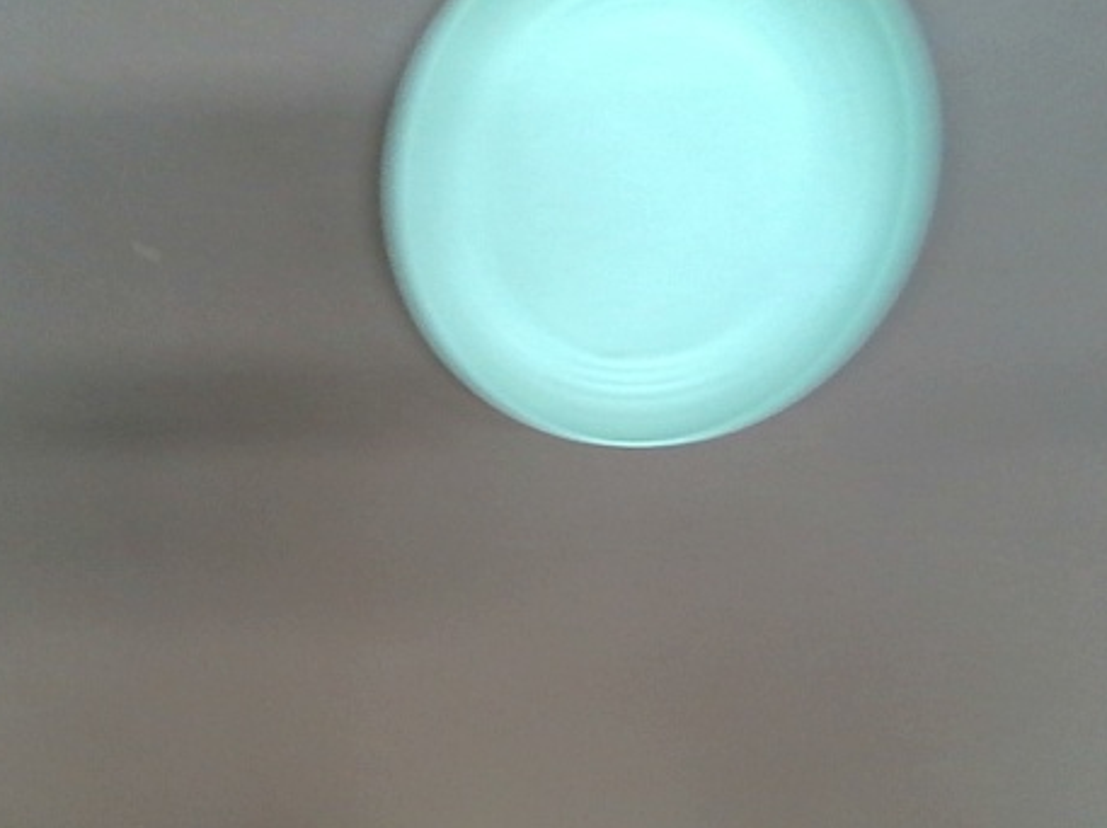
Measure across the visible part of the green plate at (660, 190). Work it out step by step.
True size: about 24.4 cm
Opposite edges: (381, 203), (933, 203)
Size in pixels = 933 - 381 = 552 px
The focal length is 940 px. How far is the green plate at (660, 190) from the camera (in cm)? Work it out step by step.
Depth = focal length * true size / size in pixels = 940 * 24.4 / 552 = 41.6 cm
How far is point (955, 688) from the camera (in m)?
0.54
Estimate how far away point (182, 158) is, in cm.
41.3
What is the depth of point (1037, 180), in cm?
40.7
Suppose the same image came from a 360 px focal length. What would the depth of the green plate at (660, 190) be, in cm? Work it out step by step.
Depth = focal length * true size / size in pixels = 360 * 24.4 / 552 = 15.9 cm
